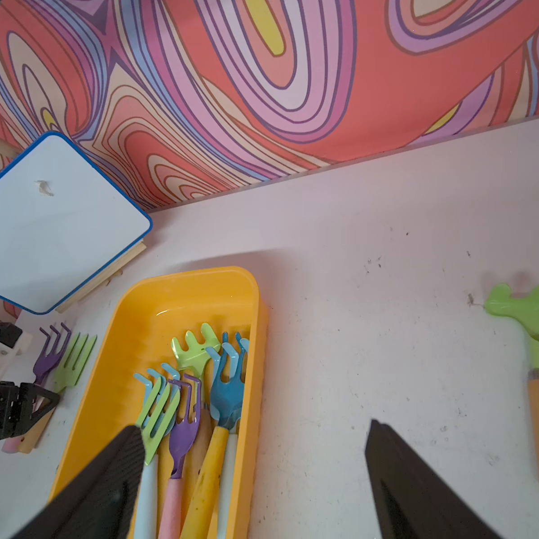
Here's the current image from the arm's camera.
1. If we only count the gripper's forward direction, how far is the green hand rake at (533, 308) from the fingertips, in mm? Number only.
191
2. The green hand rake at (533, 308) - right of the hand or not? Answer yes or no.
Yes.
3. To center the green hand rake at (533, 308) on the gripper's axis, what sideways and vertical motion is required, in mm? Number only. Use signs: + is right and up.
270, -79
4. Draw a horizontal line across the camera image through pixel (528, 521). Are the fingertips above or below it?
Above.
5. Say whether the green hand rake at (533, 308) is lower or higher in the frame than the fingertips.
Higher.
